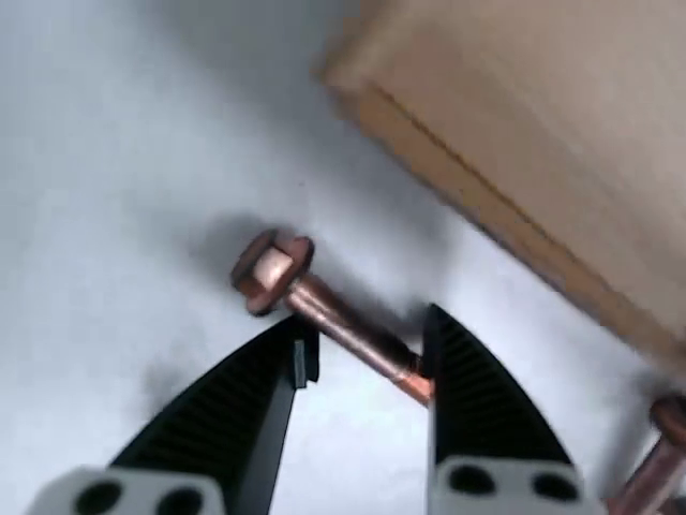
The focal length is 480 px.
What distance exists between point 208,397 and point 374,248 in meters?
0.045

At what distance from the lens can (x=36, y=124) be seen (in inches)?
3.62

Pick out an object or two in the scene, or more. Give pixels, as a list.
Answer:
- bolt (322,306)

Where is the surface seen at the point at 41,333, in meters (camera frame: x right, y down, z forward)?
(-0.072, 0.018, 0.116)

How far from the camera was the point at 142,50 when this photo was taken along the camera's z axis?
0.085 m

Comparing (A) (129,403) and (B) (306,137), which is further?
(A) (129,403)

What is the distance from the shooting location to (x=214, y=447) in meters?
0.088

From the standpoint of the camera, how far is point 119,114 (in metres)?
0.090

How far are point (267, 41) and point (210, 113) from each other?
17mm

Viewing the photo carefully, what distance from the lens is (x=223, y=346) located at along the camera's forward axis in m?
0.114

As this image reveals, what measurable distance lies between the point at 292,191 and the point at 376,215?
1.8 centimetres

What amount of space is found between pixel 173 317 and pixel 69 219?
0.030 metres

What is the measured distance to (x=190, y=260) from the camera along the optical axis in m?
0.104

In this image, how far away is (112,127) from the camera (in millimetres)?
92

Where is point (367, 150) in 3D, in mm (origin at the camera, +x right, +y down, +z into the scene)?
(4, -20, 92)

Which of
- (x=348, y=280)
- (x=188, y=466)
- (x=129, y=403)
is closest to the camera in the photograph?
(x=188, y=466)

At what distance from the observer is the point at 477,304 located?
0.108m

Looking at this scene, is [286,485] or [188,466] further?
[286,485]
